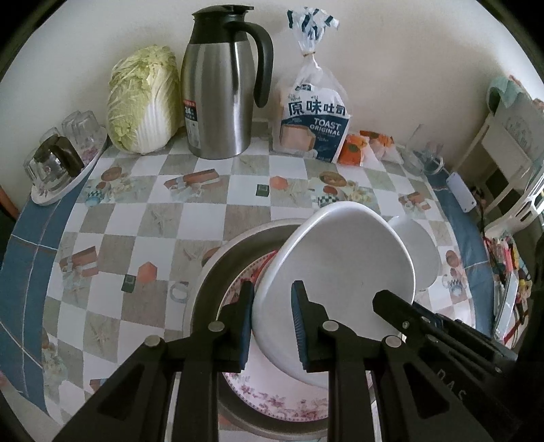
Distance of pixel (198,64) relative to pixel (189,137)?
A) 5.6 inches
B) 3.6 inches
A
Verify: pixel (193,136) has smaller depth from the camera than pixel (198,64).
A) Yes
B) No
B
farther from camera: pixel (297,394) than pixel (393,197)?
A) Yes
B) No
B
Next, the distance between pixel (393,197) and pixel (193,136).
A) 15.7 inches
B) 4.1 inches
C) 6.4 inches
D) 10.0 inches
A
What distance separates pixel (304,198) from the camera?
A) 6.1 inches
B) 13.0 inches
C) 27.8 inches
B
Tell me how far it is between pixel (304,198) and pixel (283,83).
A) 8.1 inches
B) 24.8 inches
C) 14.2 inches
A
